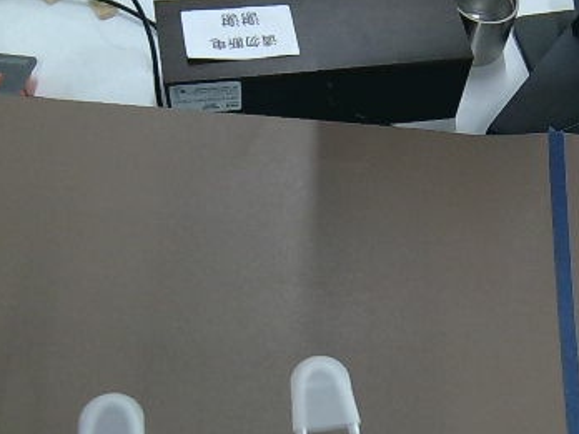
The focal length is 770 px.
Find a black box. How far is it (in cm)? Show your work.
Pixel: (386, 57)
Edge pixels: (164, 68), (469, 49)
Apparent size = sqrt((469 - 164)**2 + (68 - 49)**2) = 306 px
Physical size ~ 22.1 cm
Depth = focal length * physical size / apparent size = 770 * 22.1 / 306 = 55.6 cm
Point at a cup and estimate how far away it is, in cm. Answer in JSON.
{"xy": [486, 0], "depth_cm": 60.9}
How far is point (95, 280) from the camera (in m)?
0.421
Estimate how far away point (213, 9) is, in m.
0.561
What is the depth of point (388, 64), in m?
0.556
